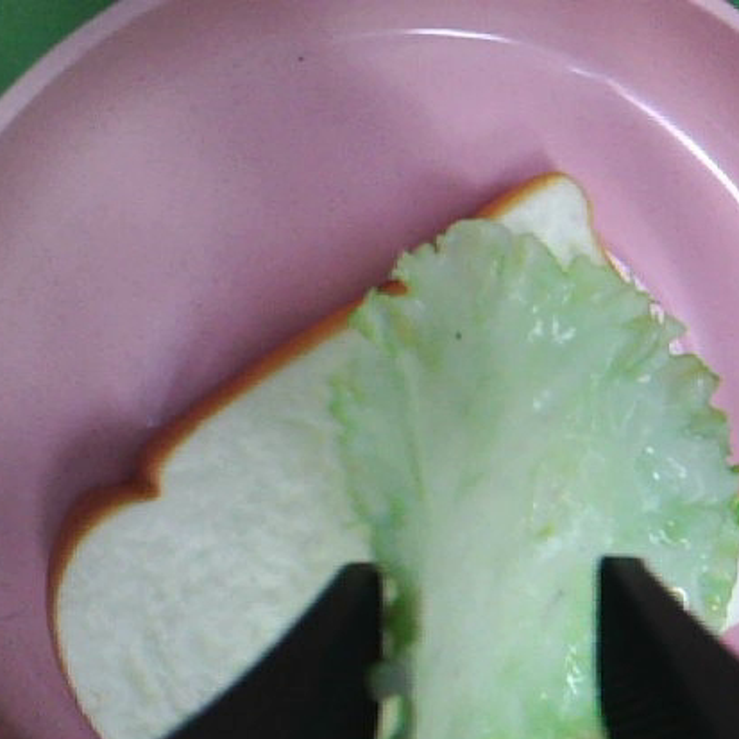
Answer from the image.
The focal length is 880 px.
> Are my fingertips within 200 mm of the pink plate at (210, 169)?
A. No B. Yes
B
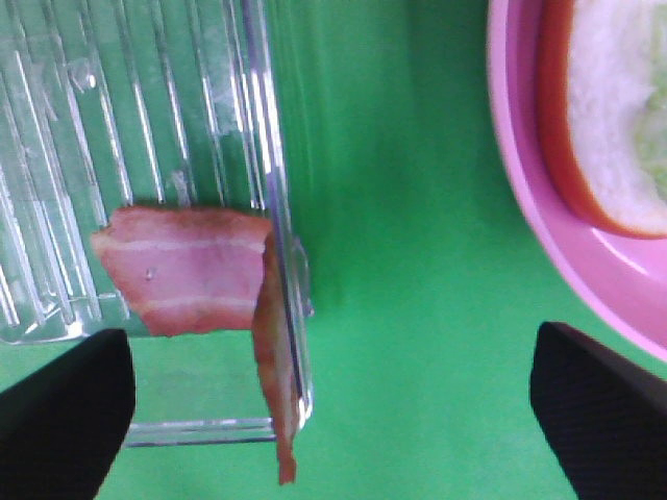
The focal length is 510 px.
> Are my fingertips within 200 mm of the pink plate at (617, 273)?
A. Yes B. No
A
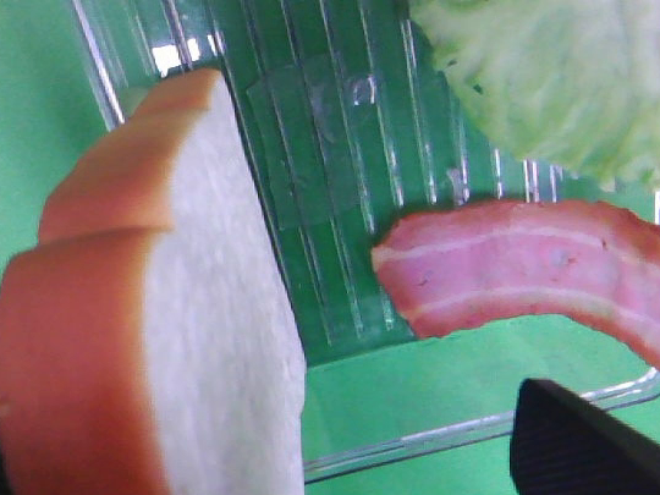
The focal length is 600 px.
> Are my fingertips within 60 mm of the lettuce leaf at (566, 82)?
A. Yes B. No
B
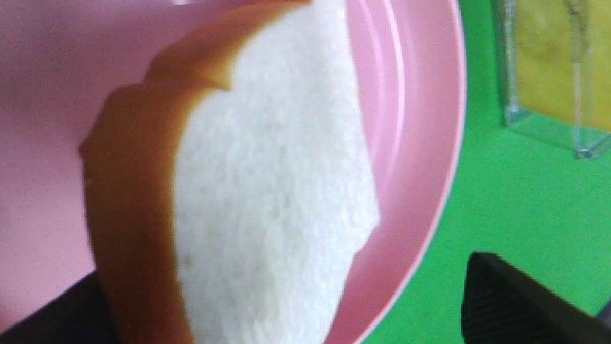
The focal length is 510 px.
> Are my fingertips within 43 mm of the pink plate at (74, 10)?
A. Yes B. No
B
